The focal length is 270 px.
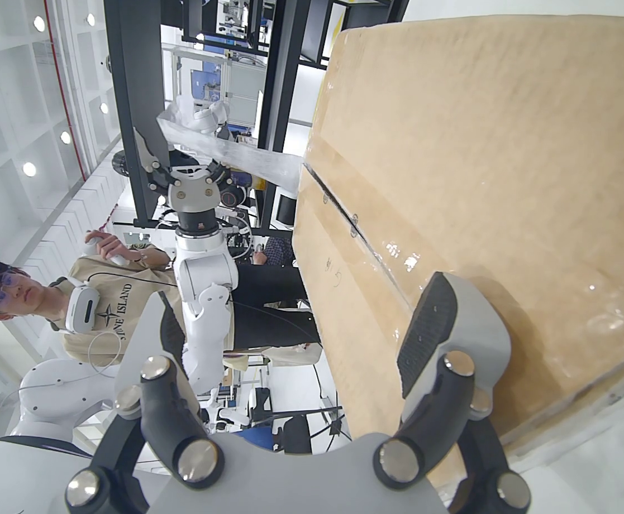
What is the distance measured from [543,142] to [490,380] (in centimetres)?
7.4

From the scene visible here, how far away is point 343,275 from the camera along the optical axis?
0.693ft

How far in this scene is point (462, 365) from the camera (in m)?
0.07

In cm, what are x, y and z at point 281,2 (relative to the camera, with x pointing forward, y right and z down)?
(66.1, -7.8, -64.3)

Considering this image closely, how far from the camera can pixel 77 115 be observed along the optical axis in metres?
4.30

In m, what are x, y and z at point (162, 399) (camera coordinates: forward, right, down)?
(0.068, -0.039, 0.038)

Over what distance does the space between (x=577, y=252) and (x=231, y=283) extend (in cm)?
44.7

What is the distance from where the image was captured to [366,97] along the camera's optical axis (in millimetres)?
184

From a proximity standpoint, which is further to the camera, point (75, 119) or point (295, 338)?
point (75, 119)

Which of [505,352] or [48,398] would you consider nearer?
[505,352]

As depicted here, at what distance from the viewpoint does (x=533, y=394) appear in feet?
0.25

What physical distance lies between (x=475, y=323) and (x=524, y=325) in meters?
0.02

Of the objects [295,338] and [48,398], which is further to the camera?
[295,338]

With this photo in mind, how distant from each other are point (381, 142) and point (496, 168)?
0.281ft

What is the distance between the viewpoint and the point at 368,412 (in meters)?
0.17

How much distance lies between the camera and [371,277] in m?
0.17

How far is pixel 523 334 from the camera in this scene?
0.273 feet

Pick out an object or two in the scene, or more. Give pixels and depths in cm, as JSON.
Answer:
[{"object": "box", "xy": [334, 265], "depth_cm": 23.0}]
